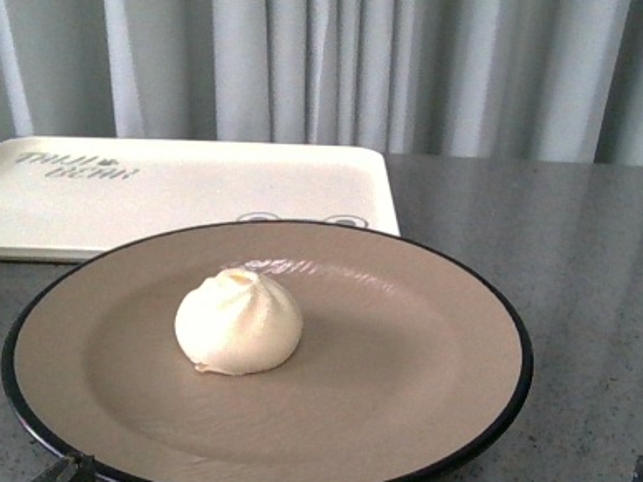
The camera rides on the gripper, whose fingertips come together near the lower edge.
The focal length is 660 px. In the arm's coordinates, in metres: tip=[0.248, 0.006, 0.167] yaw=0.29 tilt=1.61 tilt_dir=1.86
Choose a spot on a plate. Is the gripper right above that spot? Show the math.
Plate: at (405, 376)
Going straight down, the gripper lands: below the picture
Offset right in the picture ≈ 0.039 m
Offset up in the picture ≈ 0.177 m
Picture right, in the arm's axes = (cos(yaw), sin(yaw)) = (cos(0.29), sin(0.29)) = (0.958, 0.286)
Picture up, in the arm's axes = (-sin(yaw), cos(yaw)) = (-0.286, 0.958)
Move = offset right × picture right + offset up × picture up = 0.039 × (0.958, 0.286) + 0.177 × (-0.286, 0.958) = (-0.013, 0.181) m
New position = tip + move = (0.248, 0.006) + (-0.013, 0.181) = (0.235, 0.187) m
Length of the move = √((-0.013)² + 0.181²) = 0.181 m
Lined up (within 0.02 m)? 0.181 ≥ 0.02, so no
